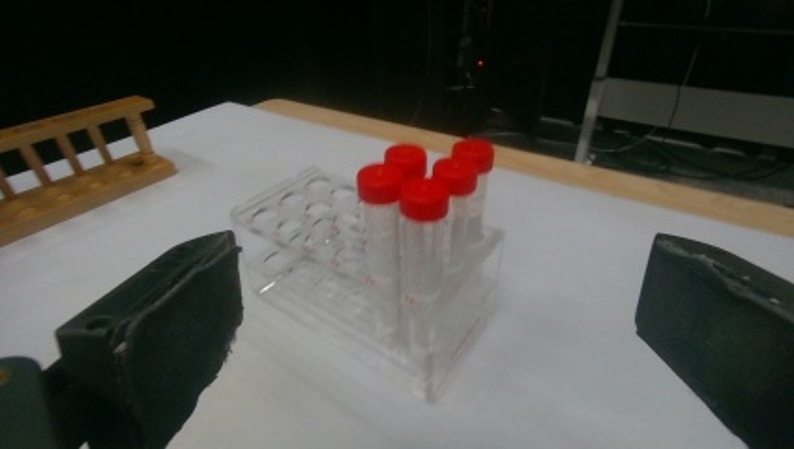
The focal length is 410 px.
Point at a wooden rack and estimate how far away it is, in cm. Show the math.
Position in the image: (34, 208)
Endpoints: (57, 117), (89, 209)
Span in pixels = √((89 - 57)² + (209 - 117)²) = 97 px
Real span ≈ 9.0 cm
Distance from the camera = focal length × real span / span in pixels = 410 × 9.0 / 97 = 38.0 cm
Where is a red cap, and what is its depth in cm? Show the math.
Position in the image: (426, 191)
Endpoints: (401, 200), (448, 200)
Span in pixels = 448 - 401 = 47 px
Real span ≈ 1.9 cm
Distance from the camera = focal length × real span / span in pixels = 410 × 1.9 / 47 = 16.6 cm
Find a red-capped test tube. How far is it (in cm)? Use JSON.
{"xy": [454, 171], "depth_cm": 18.0}
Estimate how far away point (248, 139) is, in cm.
54.5
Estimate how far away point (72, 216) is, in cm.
39.6
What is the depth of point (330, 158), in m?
0.49
